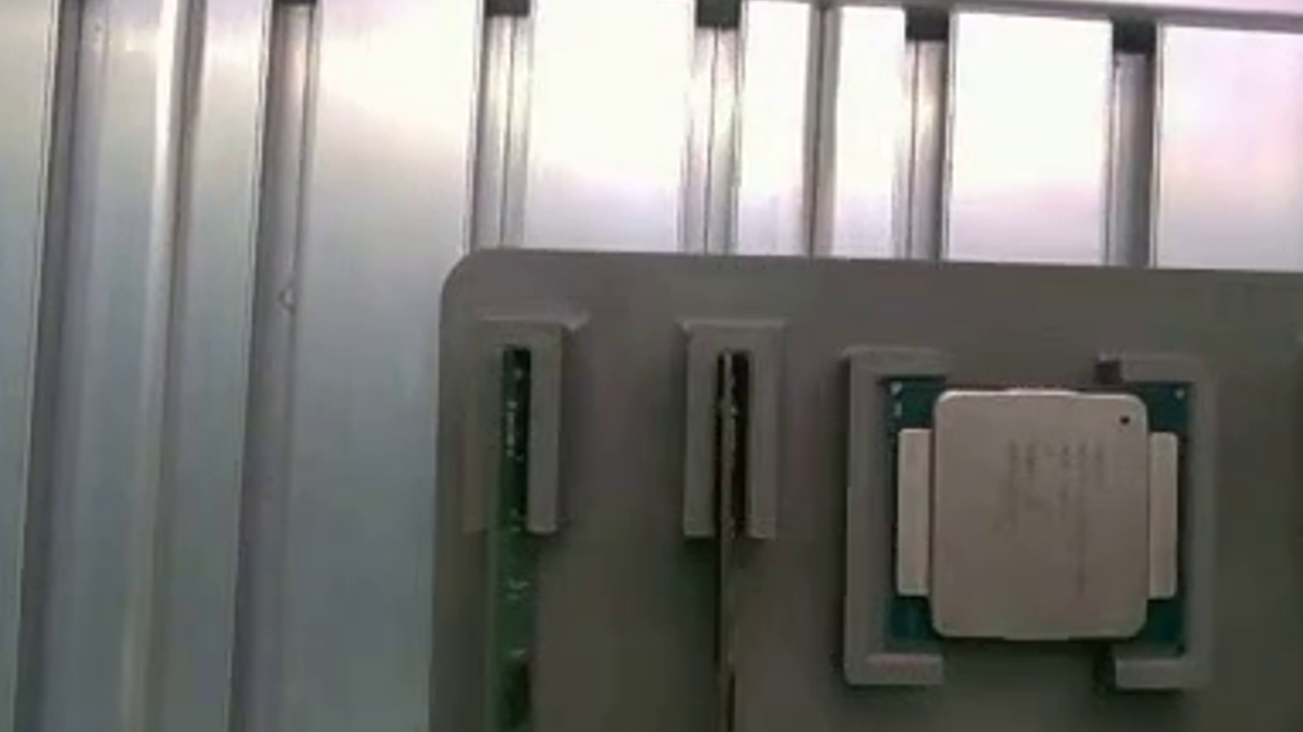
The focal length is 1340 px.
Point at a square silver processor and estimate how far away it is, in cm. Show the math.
Location: (1039, 471)
Edges: (1039, 393), (1039, 641)
Size in the image = 641 - 393 = 248 px
Real size ≈ 4.2 cm
Distance from the camera = focal length · real size / size in the image = 1340 · 4.2 / 248 = 22.7 cm
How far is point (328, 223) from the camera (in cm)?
24.9
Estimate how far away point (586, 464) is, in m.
0.241
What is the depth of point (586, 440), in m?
0.241
